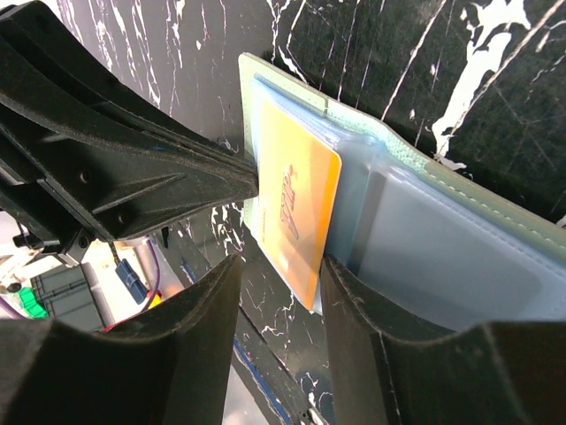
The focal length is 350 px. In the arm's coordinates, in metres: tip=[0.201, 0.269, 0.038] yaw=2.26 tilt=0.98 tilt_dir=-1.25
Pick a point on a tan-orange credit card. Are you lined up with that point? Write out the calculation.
Tan-orange credit card: pixel (299, 167)
Where the gripper would land if it went straight down: (300, 252)
Gap right in the image ≈ -0.001 m
Gap up in the image ≈ 0.041 m
Image right, in the arm's axes = (cos(yaw), sin(yaw)) = (cos(2.26), sin(2.26)) = (-0.636, 0.772)
Image up, in the arm's axes = (-sin(yaw), cos(yaw)) = (-0.772, -0.636)
Move = gap right · image right + gap up · image up = -0.001 · (-0.636, 0.772) + 0.041 · (-0.772, -0.636) = (-0.031, -0.027) m
New position = tip + move = (0.201, 0.269) + (-0.031, -0.027) = (0.170, 0.242) m
Length of the move = √((-0.031)² + (-0.027)²) = 0.041 m
Lined up (within 0.02 m)? 0.041 ≥ 0.02, so no
